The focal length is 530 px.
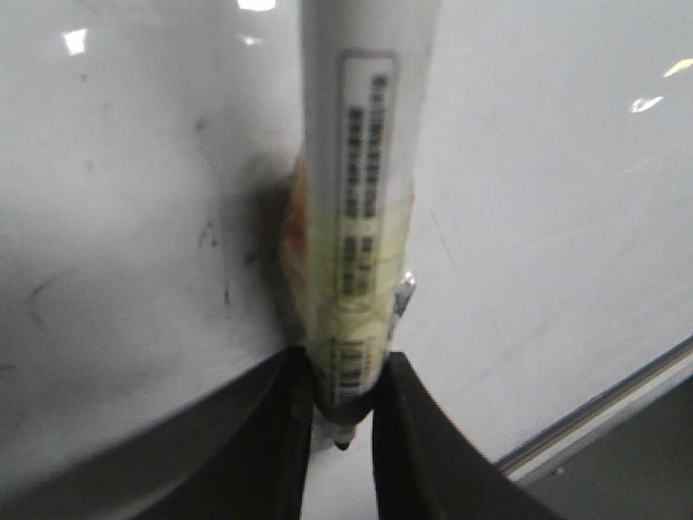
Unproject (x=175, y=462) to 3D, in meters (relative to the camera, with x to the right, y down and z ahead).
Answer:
(-0.036, 0.047, 0.114)

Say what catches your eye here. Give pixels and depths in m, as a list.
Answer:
- white marker [363,207]: 0.067 m

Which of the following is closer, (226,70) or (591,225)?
(226,70)

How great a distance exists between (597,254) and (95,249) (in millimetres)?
136

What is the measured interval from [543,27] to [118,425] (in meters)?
0.116

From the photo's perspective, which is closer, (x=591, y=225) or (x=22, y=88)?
(x=22, y=88)

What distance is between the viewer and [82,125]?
77 millimetres

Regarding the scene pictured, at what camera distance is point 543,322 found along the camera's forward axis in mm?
162

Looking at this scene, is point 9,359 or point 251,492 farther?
point 9,359

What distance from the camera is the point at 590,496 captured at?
201 mm

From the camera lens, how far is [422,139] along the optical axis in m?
0.108

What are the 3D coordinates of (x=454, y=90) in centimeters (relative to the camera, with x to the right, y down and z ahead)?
(2.1, -3.0, 10.7)

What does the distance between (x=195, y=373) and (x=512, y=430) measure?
12.2 centimetres

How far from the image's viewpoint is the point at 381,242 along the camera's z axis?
7.1 cm

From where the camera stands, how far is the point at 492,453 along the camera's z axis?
0.183 m

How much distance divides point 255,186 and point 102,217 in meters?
0.025

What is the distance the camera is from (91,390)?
97mm

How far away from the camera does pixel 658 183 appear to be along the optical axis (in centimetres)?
15.9
